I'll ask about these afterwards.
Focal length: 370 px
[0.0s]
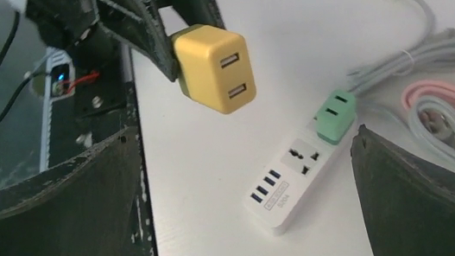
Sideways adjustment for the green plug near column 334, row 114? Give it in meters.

0.086 m right

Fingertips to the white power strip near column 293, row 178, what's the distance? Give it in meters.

0.248 m

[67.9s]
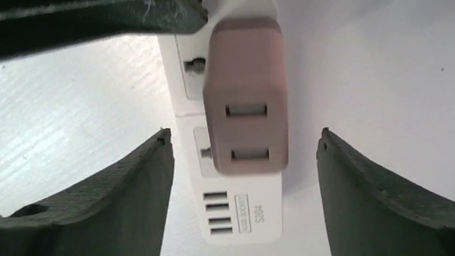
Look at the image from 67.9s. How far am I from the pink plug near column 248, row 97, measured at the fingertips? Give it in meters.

0.045 m

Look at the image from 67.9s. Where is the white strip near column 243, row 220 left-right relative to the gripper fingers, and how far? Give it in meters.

0.002 m left

